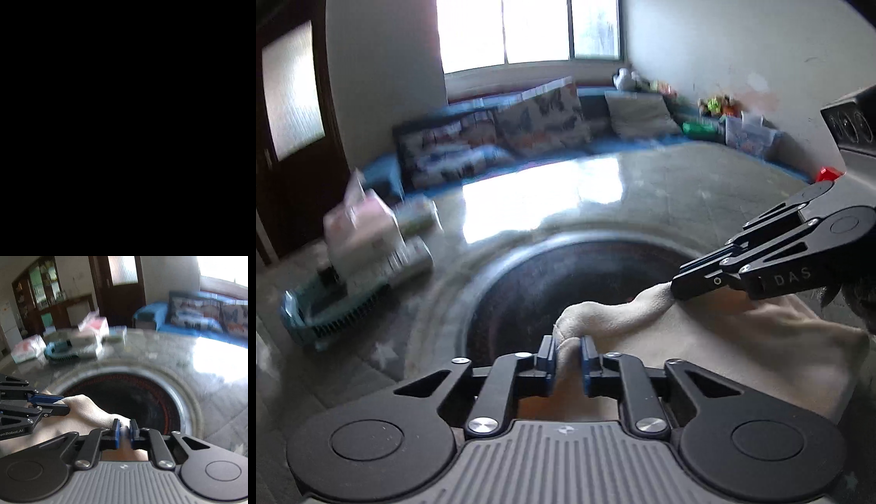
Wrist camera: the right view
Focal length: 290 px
Query: For this photo, is the cream garment located at (721, 334) or the worktop located at (605, 201) closer to the camera?
Result: the cream garment
Query: Which of the two, the surface at (638, 316) or the surface at (670, 63), is further from the camera?
Result: the surface at (670, 63)
Query: What's the z-distance of the surface at (763, 138) from the camera?
Result: 1.54 m
Query: Work out how much farther the surface at (390, 108) lies from the camera than the surface at (799, 196) does.
Result: 1.22 m
Query: The surface at (662, 47) is how far from the camera?
Result: 2.12 m
